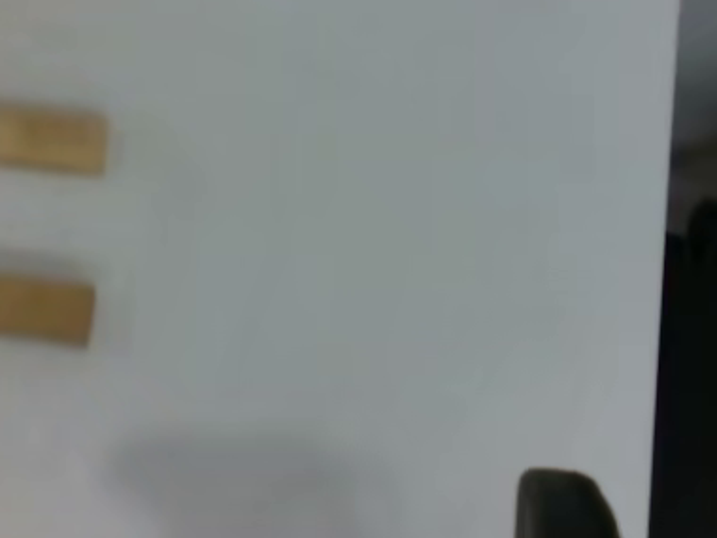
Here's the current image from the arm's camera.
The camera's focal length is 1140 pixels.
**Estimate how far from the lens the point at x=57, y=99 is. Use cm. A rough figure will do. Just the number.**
60

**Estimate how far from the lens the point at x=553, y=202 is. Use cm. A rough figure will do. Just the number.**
65

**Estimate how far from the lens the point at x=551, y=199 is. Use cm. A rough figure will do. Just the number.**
65

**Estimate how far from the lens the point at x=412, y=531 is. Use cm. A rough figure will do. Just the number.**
60

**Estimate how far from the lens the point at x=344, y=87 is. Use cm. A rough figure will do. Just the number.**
64

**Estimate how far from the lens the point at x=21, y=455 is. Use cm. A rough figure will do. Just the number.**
56

